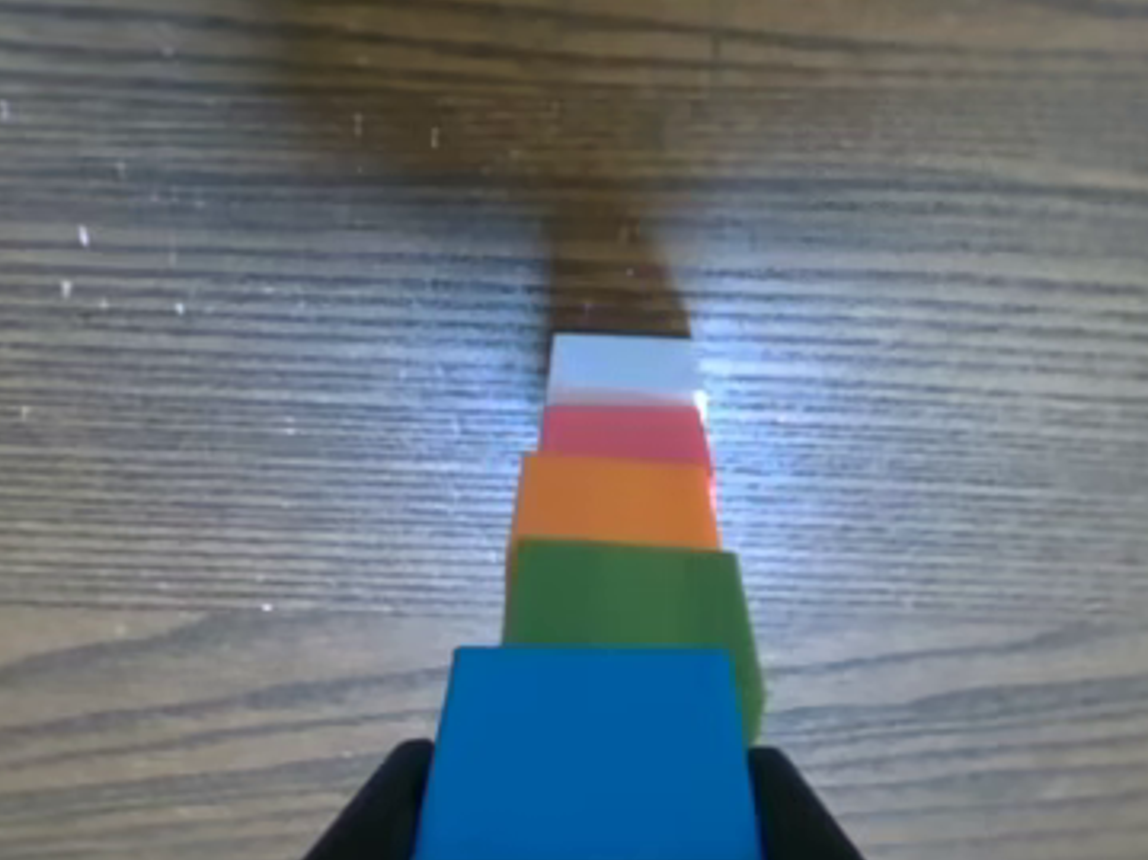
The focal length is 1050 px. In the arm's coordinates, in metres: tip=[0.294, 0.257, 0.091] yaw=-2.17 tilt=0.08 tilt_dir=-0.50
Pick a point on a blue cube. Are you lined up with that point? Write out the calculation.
Blue cube: pixel (589, 807)
Spot straight below the gripper: (586, 802)
Error right in the image ~ 0.001 m
Error up in the image ~ 0.013 m
Image right, in the arm's axes = (cos(yaw), sin(yaw)) = (cos(-2.17), sin(-2.17)) = (-0.564, -0.826)
Image up, in the arm's axes = (-sin(yaw), cos(yaw)) = (0.826, -0.564)
Move = error right * image right + error up * image up = 0.001 * (-0.564, -0.826) + 0.013 * (0.826, -0.564) = (0.010, -0.008) m
Target = tip + move = (0.294, 0.257) + (0.010, -0.008) = (0.304, 0.249) m
Distance to move = sqrt(0.010**2 + (-0.008)**2) = 0.013 m
Lined up (within 0.02 m)? 0.013 < 0.02, so yes
